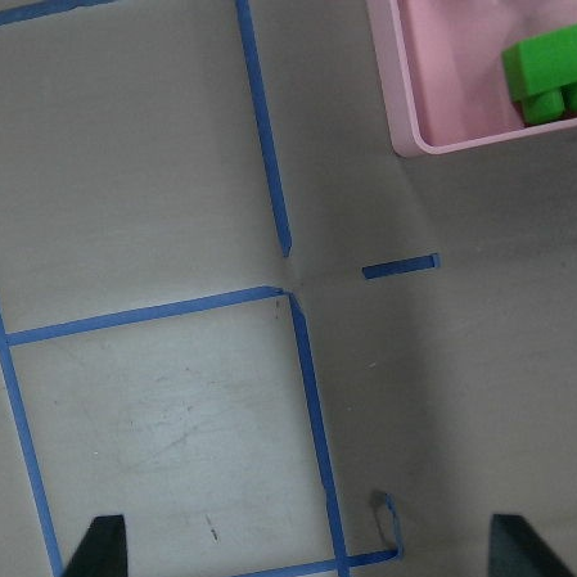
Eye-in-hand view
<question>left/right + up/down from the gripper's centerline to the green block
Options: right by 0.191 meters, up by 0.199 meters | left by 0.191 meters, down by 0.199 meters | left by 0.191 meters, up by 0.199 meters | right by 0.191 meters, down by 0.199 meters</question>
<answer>right by 0.191 meters, up by 0.199 meters</answer>
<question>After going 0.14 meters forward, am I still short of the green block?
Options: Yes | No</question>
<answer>Yes</answer>
